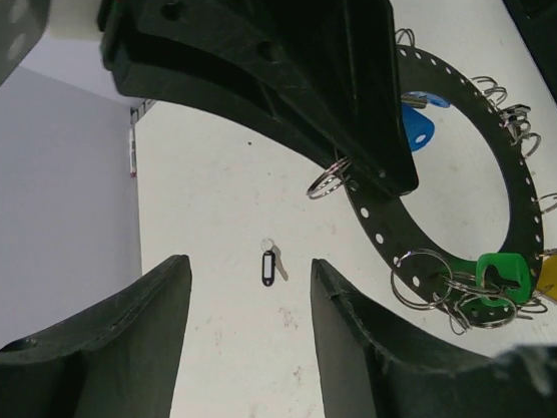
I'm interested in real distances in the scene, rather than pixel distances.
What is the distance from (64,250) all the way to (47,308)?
112mm

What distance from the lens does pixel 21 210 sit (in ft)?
2.437

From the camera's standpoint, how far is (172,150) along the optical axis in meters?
0.827

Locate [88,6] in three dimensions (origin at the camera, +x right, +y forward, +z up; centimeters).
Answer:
(-6.7, 15.2, 7.2)

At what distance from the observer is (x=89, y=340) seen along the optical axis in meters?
0.075

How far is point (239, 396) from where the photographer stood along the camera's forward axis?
58.2 cm

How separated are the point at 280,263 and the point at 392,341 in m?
0.499

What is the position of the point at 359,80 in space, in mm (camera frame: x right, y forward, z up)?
(31, 168, 49)

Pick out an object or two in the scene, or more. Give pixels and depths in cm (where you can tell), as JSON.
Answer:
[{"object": "keyring", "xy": [525, 185]}, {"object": "blue tag", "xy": [417, 127], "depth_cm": 19.5}, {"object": "green tag", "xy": [503, 273], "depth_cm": 19.3}]

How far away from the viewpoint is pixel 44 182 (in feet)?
2.607

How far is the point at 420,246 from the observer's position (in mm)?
178

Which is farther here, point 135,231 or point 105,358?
point 135,231

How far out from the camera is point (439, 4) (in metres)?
0.479

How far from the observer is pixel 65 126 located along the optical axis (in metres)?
0.876

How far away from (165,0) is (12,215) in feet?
2.430

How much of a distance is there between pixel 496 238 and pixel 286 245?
259mm

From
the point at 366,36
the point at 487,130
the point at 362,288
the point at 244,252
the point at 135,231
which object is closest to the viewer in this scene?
the point at 366,36

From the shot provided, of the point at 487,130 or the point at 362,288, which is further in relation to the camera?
the point at 362,288
